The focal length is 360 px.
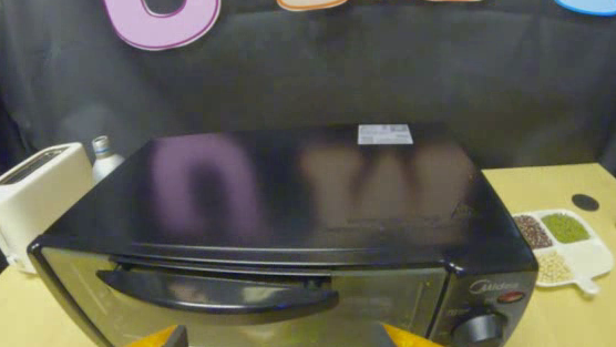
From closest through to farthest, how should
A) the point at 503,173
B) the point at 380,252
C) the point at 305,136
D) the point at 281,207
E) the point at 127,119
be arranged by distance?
the point at 380,252 → the point at 281,207 → the point at 305,136 → the point at 503,173 → the point at 127,119

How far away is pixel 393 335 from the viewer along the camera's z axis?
126 mm

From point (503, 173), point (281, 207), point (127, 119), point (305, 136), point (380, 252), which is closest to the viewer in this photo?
point (380, 252)

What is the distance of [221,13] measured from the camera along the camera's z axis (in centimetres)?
56.0

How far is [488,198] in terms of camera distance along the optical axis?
0.695ft

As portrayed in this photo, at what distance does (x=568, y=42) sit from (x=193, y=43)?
68.1cm

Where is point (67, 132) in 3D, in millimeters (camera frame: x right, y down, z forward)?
(-572, -120, 727)

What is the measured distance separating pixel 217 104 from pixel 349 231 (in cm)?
53.7

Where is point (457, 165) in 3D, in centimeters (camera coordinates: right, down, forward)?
(11.2, -0.7, 25.7)

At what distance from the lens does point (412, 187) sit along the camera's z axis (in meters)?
0.23

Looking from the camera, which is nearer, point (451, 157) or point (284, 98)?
point (451, 157)

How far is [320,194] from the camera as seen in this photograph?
235 mm

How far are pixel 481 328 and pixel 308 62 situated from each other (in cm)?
53.6

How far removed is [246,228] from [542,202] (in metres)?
0.50

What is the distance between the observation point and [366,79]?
593 millimetres

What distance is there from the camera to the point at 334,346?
0.21 meters

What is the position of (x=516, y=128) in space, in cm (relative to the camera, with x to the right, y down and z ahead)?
(38.7, -9.9, 58.9)

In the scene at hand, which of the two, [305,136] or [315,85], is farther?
[315,85]

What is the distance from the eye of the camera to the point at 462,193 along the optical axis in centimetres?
22.1

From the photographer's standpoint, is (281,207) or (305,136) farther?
(305,136)

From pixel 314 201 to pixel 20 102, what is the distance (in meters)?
0.88

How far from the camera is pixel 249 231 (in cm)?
20.5

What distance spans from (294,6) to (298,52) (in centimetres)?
9.3
